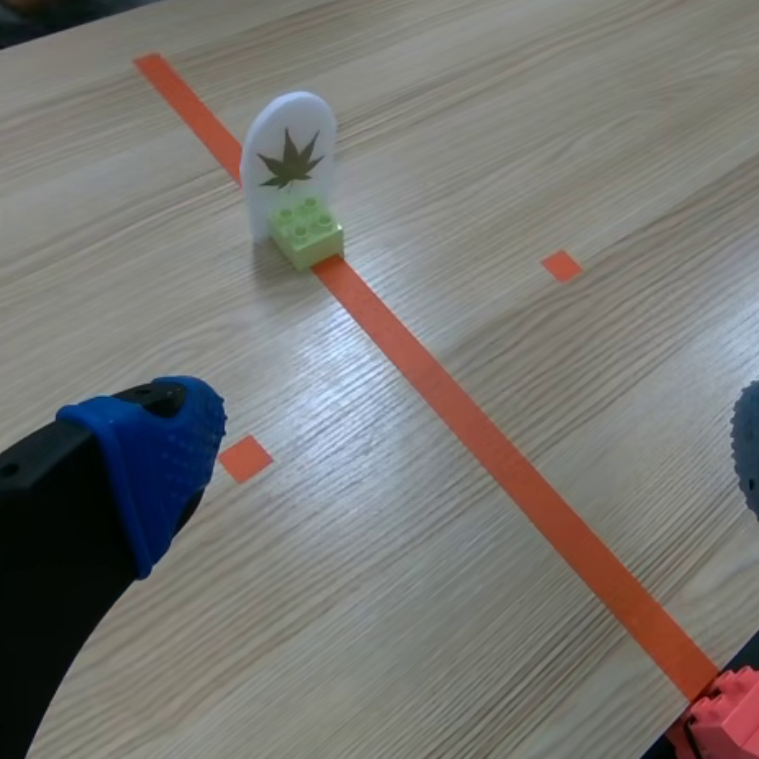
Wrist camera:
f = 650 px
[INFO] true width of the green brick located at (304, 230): 4 cm
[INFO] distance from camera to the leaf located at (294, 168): 35 cm
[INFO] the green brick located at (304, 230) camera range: 36 cm
